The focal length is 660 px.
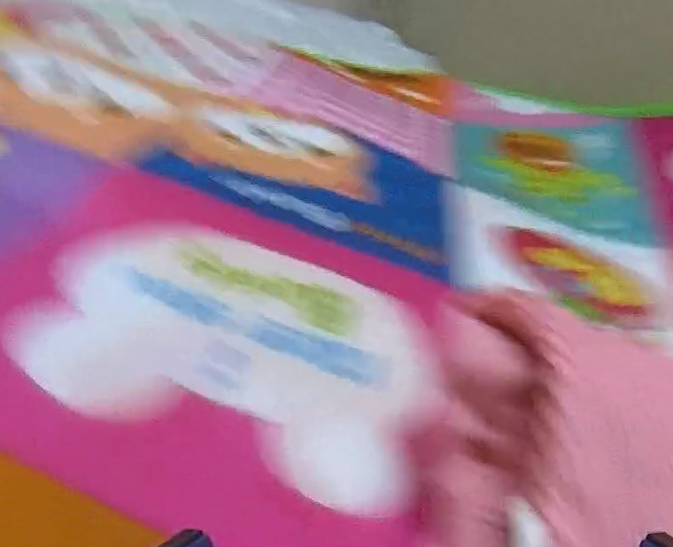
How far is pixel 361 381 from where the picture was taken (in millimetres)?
240

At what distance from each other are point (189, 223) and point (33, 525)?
17.8cm

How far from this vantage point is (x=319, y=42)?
0.799 metres

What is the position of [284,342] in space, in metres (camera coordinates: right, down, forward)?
(-0.019, 0.025, 0.242)

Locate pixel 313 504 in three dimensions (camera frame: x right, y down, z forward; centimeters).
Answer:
(-0.7, 6.6, 18.2)

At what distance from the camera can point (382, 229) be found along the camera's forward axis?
1.200ft

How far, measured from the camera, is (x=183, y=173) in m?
0.340

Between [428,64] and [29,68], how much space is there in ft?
2.243

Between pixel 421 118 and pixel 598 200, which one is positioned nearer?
pixel 598 200

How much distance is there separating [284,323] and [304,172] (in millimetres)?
170

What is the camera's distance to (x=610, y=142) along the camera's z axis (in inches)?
24.29

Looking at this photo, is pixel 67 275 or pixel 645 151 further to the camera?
pixel 645 151

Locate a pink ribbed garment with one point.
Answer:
(607, 466)

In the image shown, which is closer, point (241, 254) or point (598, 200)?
point (241, 254)

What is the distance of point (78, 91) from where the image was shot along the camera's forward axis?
0.400m

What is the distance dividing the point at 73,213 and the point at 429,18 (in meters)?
0.953

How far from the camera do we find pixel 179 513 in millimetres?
159

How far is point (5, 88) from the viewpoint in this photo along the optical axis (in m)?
0.365
